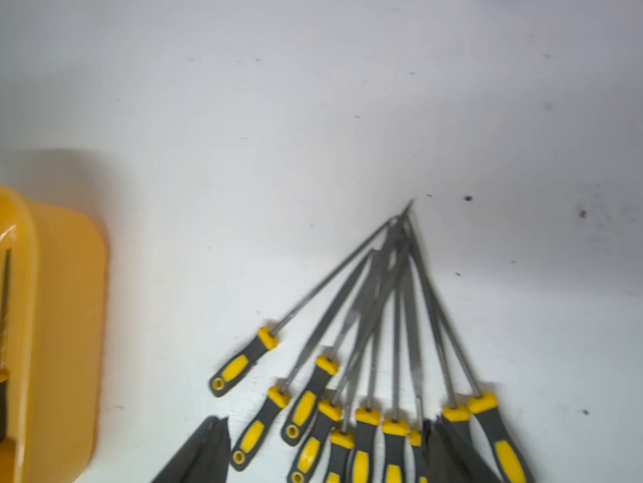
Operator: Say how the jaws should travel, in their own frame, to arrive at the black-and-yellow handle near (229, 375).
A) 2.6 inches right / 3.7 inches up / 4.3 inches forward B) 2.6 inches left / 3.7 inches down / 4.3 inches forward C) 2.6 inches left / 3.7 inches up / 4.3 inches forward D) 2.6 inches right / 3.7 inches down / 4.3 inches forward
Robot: B
